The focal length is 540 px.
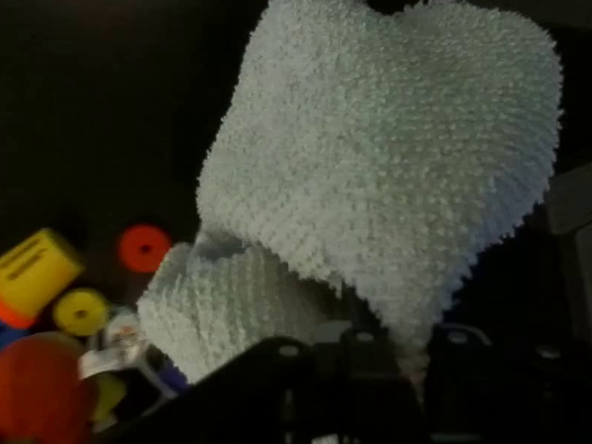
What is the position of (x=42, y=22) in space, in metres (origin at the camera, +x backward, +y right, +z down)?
(-0.333, -0.156, -0.122)

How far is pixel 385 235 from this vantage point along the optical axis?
0.139 m

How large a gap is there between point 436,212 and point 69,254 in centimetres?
30.3

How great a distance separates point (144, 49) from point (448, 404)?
30.4cm

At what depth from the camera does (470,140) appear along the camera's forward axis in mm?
145

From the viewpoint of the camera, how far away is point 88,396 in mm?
376

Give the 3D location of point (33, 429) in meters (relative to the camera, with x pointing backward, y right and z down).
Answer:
(-0.345, -0.171, 0.135)

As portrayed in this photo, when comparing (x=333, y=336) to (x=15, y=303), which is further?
(x=15, y=303)

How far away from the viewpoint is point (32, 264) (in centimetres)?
36.0

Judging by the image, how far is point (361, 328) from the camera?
0.135 meters

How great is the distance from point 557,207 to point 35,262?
386 mm

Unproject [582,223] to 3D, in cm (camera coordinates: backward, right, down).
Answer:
(-43.8, 22.8, 0.1)

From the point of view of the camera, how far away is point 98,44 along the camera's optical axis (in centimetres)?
34.5

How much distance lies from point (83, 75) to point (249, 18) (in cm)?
11.4

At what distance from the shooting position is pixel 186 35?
1.165ft

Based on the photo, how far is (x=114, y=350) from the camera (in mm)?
385

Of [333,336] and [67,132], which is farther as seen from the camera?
[67,132]

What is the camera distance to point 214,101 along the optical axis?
0.372 metres

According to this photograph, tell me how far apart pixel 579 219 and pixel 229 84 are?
29.2 centimetres

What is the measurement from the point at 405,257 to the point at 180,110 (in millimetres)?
269
